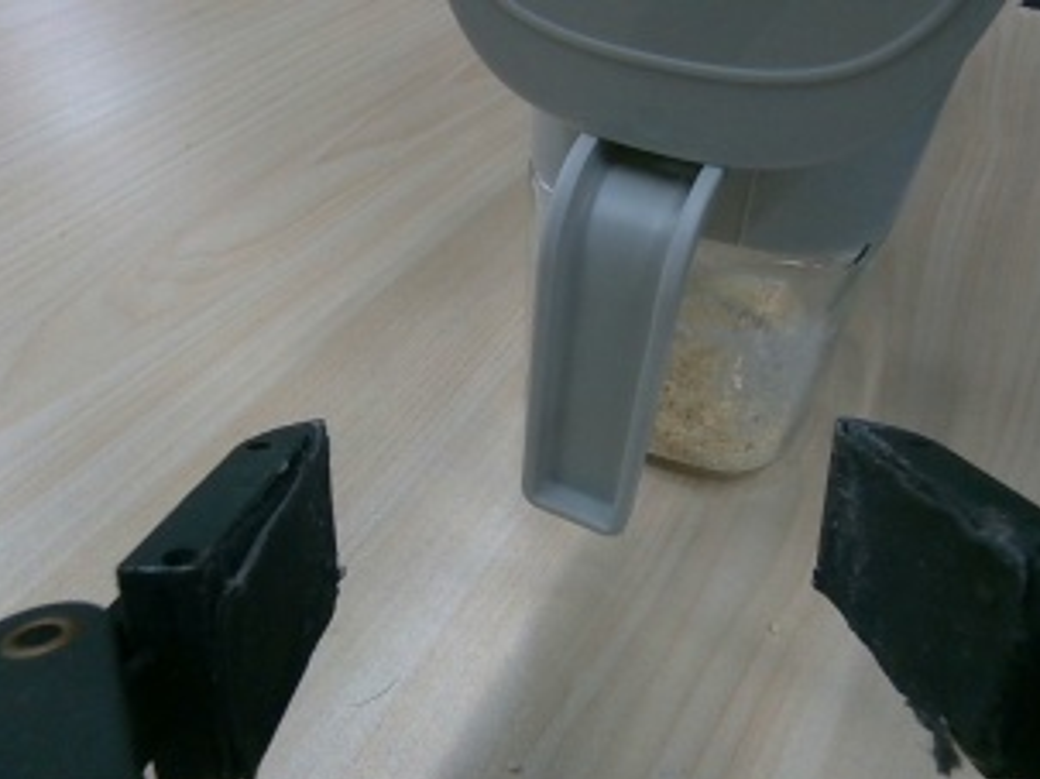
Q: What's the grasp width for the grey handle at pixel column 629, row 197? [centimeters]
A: 2.1
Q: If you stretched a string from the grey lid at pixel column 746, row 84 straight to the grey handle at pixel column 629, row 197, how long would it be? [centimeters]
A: 2.2
